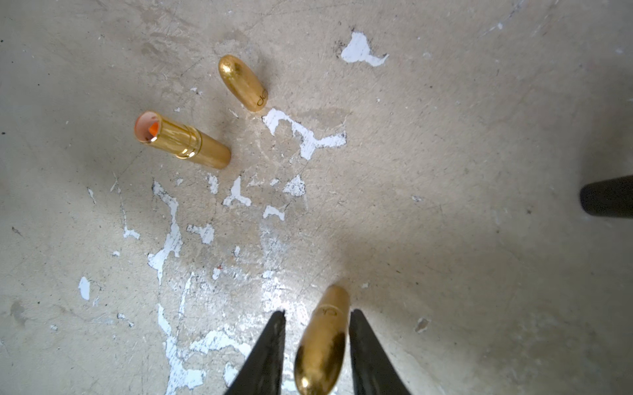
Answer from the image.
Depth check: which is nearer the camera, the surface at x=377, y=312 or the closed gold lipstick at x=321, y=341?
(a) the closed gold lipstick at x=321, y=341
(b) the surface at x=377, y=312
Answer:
a
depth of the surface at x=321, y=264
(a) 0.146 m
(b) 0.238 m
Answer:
a
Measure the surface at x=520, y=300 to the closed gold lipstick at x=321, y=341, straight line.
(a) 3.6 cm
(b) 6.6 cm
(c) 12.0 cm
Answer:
c
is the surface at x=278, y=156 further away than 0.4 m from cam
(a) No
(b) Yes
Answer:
a
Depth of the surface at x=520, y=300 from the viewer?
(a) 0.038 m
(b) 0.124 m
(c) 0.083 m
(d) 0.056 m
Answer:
b
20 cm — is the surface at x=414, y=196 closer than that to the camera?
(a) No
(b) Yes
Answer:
b
